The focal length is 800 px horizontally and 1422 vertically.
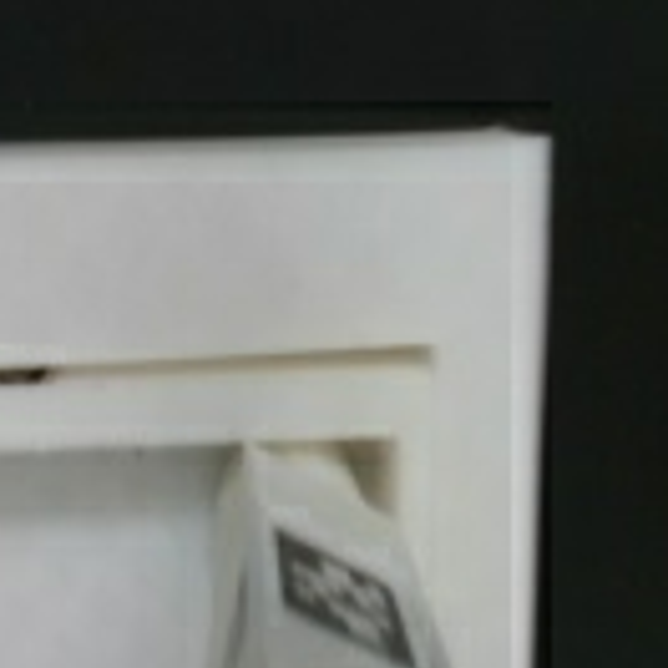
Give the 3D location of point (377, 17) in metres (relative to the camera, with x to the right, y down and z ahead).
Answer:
(0.009, -0.036, 0.166)

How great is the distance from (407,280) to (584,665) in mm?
81

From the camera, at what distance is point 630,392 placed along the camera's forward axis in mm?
182

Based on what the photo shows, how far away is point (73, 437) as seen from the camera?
0.139 m

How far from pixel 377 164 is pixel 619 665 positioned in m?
0.099

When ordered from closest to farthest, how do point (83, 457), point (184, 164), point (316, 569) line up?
1. point (316, 569)
2. point (184, 164)
3. point (83, 457)

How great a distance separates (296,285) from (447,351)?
0.094 ft

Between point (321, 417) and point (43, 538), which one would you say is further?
point (43, 538)

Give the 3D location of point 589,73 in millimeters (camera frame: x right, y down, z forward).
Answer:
(54, -31, 173)

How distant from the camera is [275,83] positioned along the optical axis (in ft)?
0.540

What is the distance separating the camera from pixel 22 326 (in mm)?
136

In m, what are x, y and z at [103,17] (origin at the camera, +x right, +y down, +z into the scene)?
(-0.045, -0.035, 0.159)

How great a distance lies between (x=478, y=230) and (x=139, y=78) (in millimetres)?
69

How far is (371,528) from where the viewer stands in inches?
5.49

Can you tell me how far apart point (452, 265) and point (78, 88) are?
7.6 centimetres

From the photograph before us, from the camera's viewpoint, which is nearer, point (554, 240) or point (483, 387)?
point (483, 387)

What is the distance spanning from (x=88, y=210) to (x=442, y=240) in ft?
0.202

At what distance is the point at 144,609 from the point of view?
17.1cm

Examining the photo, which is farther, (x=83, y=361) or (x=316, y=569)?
(x=83, y=361)

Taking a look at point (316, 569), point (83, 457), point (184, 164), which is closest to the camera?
point (316, 569)

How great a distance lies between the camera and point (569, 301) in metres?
0.178

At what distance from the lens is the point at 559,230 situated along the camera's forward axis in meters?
0.176

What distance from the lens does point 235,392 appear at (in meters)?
0.142
